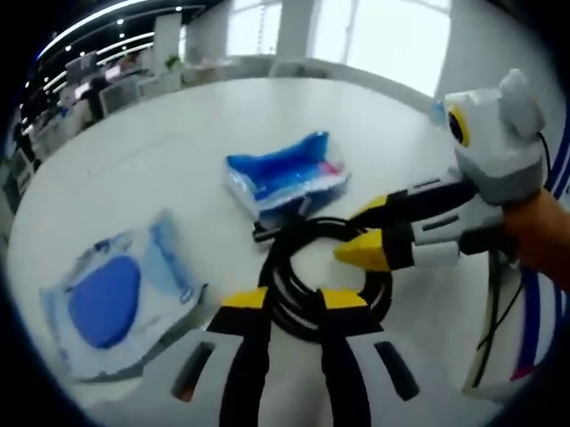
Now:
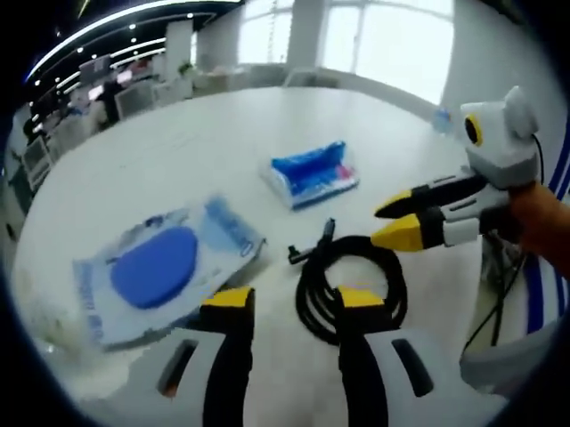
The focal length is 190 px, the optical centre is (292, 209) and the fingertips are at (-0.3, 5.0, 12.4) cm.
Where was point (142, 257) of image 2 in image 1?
[92, 289]
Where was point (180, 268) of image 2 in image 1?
[124, 307]
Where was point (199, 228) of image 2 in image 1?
[142, 258]
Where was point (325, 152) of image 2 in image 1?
[304, 145]
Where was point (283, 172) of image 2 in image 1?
[245, 172]
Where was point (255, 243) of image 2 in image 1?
[195, 288]
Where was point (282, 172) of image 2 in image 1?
[243, 172]
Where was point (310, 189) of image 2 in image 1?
[282, 190]
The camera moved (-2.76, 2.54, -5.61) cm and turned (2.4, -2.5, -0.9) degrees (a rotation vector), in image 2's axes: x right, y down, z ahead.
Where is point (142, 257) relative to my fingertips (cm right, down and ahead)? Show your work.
Same point in image 1: (92, 289)
Lens distortion: too large to triangulate
Estimated depth: about 14.2 cm
Right of the camera: about -15.2 cm
Down from the camera: about 4.8 cm
Offset = (right, down, depth) - fingertips = (-15.2, 4.8, 14.2) - (-0.3, 5.0, 12.4) = (-14.9, -0.2, 1.8) cm
Between the fingers? no
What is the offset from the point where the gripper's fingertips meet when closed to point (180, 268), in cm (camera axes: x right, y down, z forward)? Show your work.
Same point in image 1: (124, 307)
Lens distortion: too large to triangulate
Estimated depth: about 14.4 cm
Right of the camera: about -10.2 cm
Down from the camera: about 5.3 cm
Offset = (right, down, depth) - fingertips = (-10.2, 5.3, 14.4) - (-0.3, 5.0, 12.4) = (-9.9, 0.3, 2.0) cm
Between the fingers? no
